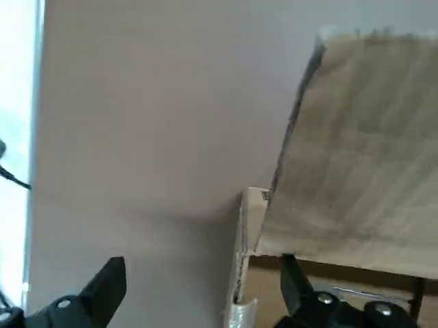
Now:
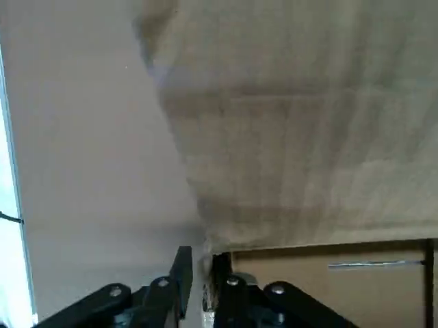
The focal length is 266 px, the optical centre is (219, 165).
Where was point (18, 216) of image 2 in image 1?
[28, 182]
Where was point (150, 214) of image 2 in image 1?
[156, 205]
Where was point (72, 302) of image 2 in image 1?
[64, 275]
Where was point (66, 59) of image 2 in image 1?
[105, 43]
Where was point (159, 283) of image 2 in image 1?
on the gripper
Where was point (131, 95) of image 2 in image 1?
[160, 89]
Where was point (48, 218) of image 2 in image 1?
[57, 190]
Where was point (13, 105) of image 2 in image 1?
[45, 77]
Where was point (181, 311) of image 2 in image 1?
on the gripper
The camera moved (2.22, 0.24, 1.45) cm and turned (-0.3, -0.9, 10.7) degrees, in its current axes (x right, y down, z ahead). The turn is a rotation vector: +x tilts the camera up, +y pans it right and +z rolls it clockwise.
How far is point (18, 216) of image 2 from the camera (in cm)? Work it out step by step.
Same point in image 1: (28, 182)
Lens distortion: small
Without the rotation = (28, 182) rotated by (0.3, 0.9, -10.7) degrees = (41, 215)
Shift in x = 41 − 18 = 23 px
Pixels from centre = 41 − 219 = -178 px
Depth = (focal length × move right − pixels from centre × move ahead) ÷ shift = (266 × 2.22 − (-178) × 1.45) ÷ 23 = (590.52 − (-258.1)) ÷ 23 = 848.62 ÷ 23 = 36.9 cm
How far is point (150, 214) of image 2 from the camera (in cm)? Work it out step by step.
Same point in image 1: (156, 205)
Lens distortion: small
Without the rotation = (156, 205) rotated by (0.3, 0.9, -10.7) degrees = (169, 214)
Shift in x = 169 − 150 = 19 px
Pixels from centre = 169 − 219 = -50 px
Depth = (focal length × move right − pixels from centre × move ahead) ÷ shift = (266 × 2.22 − (-50) × 1.45) ÷ 19 = (590.52 − (-72.5)) ÷ 19 = 663.02 ÷ 19 = 34.9 cm
